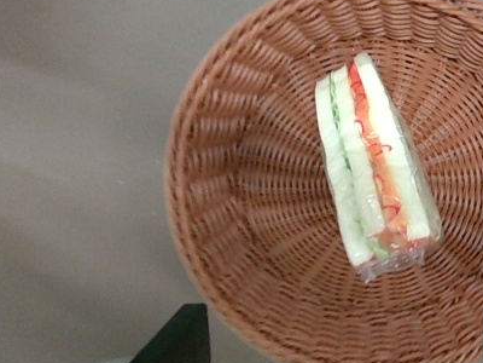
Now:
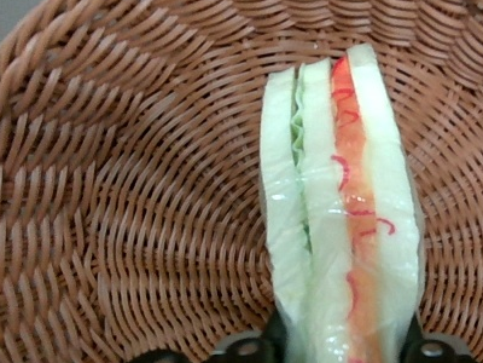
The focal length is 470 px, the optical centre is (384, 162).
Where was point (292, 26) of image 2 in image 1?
[338, 39]
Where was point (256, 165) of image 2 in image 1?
hidden
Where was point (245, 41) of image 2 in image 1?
[311, 54]
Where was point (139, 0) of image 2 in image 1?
[255, 44]
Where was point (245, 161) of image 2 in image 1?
hidden
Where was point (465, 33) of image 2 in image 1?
[440, 26]
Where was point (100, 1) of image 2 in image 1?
[237, 49]
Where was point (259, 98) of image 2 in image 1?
hidden
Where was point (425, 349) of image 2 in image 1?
on the gripper
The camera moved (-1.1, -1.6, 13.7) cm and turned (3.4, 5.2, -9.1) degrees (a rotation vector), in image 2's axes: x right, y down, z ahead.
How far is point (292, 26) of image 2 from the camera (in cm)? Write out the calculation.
Match in image 1: (338, 39)
Lens distortion: small
Without the rotation = (338, 39) rotated by (-3.4, -5.2, 9.1) degrees = (313, 58)
Shift in y = 58 − 26 = 32 px
Pixels from centre = 58 − 162 = -104 px
Depth = (focal length × move down − pixels from centre × move ahead) / shift = (470 × (-1.6) − (-104) × 13.7) / 32 = (-752 − (-1424.8)) / 32 = 672.8 / 32 = 21.0 cm
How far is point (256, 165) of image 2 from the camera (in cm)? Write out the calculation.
Match in image 1: hidden, so can't triangulate
Estimated depth ≈ 22.4 cm
